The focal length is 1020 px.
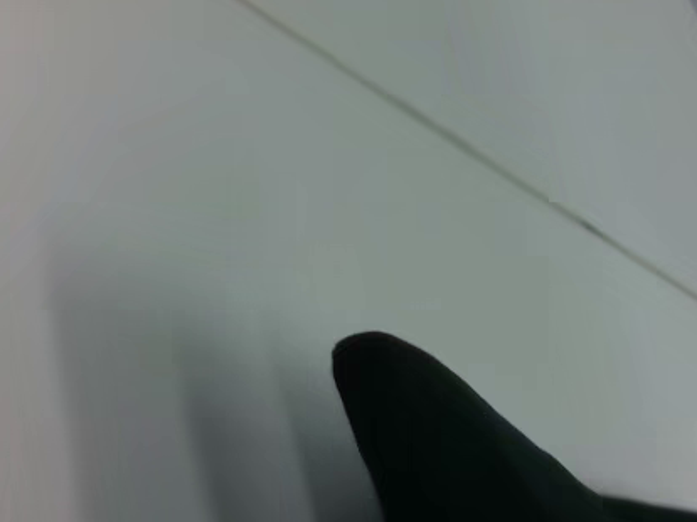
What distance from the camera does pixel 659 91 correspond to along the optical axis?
70.6cm

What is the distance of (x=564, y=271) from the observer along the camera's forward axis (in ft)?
1.377

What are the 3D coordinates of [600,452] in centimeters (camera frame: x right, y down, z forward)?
(8.8, 6.7, 36.1)

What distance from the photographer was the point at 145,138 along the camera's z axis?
24.9 cm

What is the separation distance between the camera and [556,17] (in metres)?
0.595

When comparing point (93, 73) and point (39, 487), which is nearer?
point (39, 487)

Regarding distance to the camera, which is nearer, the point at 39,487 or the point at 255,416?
the point at 39,487

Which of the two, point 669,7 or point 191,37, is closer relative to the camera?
point 191,37

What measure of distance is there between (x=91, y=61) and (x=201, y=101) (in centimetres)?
3.5

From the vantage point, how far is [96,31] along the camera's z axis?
25.4cm

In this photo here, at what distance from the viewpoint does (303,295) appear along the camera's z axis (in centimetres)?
26.8

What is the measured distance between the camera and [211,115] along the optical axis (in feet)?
0.904

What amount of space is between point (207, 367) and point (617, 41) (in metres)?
0.529

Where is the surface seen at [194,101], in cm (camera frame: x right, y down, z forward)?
(-4.1, -4.2, 27.2)

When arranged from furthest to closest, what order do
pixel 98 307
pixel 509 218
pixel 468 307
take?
pixel 509 218 > pixel 468 307 > pixel 98 307

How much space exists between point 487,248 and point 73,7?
6.99 inches

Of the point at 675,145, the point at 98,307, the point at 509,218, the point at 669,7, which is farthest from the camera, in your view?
the point at 669,7

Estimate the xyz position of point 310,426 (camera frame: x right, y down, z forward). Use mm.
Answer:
(-9, 40, 244)

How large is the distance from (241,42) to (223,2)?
1.4 centimetres

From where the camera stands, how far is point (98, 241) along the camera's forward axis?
219 millimetres

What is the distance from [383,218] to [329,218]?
1.18 inches

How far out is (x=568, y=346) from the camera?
0.384m

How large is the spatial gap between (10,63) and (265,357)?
0.287 feet
